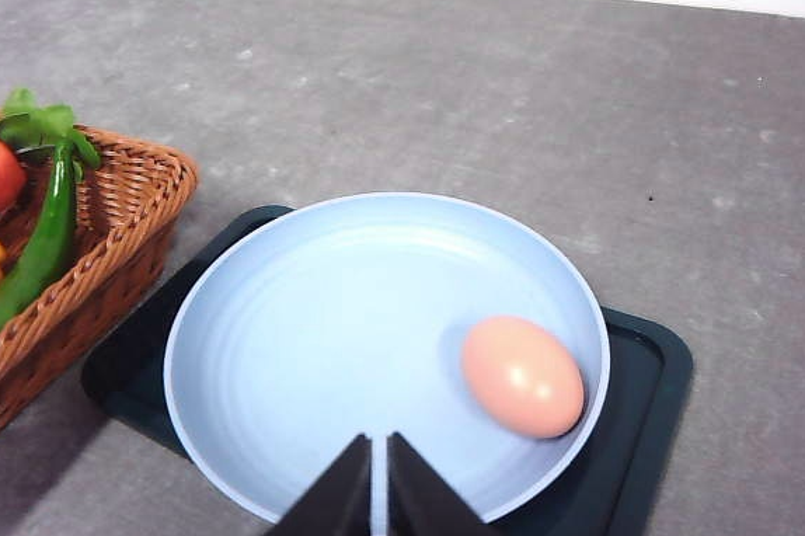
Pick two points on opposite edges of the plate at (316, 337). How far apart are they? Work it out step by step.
Physical size ≈ 19.0 cm
Edge pixels: (170, 412), (602, 319)
Apparent size = √((602 - 170)² + (412 - 319)²) = 442 px
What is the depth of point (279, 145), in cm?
46.1
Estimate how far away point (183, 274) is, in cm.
36.5
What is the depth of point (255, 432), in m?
0.279
